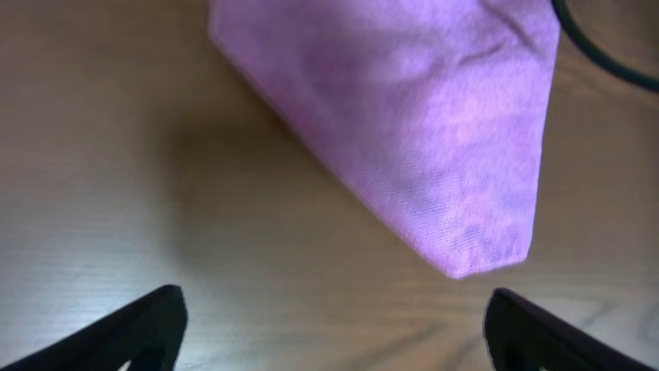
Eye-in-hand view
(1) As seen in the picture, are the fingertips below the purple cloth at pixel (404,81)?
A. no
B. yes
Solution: B.
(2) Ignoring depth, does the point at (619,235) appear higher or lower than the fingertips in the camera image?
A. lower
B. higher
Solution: B.
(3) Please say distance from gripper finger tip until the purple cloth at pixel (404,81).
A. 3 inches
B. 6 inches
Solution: B.
